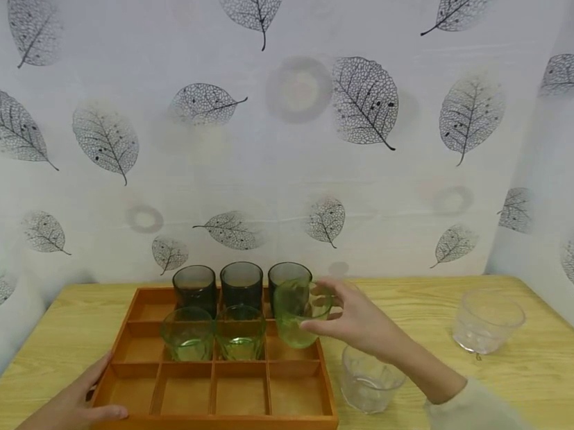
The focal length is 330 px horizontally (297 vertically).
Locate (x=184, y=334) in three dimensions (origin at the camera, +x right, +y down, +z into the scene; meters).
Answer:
(-0.179, 0.233, 0.547)

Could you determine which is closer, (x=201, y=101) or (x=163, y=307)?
(x=201, y=101)

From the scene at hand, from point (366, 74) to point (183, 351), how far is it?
543mm

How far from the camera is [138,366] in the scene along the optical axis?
1.665ft

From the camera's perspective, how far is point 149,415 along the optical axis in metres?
0.405

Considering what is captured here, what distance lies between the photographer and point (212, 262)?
0.683 m

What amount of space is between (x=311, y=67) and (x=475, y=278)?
0.579 metres

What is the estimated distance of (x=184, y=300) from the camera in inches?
21.32

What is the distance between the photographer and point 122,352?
0.525m

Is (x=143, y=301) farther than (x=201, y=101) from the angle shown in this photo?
Yes

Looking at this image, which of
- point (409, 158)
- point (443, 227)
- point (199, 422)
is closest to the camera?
point (199, 422)

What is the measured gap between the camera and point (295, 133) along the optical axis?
0.553 meters

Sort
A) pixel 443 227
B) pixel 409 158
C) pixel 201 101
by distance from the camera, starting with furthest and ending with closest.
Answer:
pixel 443 227 → pixel 409 158 → pixel 201 101

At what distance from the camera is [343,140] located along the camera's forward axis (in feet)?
1.861

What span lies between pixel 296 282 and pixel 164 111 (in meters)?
0.365

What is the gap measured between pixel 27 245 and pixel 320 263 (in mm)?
607

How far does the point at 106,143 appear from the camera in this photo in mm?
510

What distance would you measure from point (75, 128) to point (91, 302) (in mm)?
395

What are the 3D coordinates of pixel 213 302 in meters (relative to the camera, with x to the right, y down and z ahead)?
(-0.132, 0.174, 0.569)

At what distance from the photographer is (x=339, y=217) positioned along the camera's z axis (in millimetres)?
655

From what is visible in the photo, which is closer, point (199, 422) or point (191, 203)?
point (199, 422)

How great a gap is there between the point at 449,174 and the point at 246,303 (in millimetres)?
446

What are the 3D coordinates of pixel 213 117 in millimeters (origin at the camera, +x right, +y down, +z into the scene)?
(-117, -174, 519)
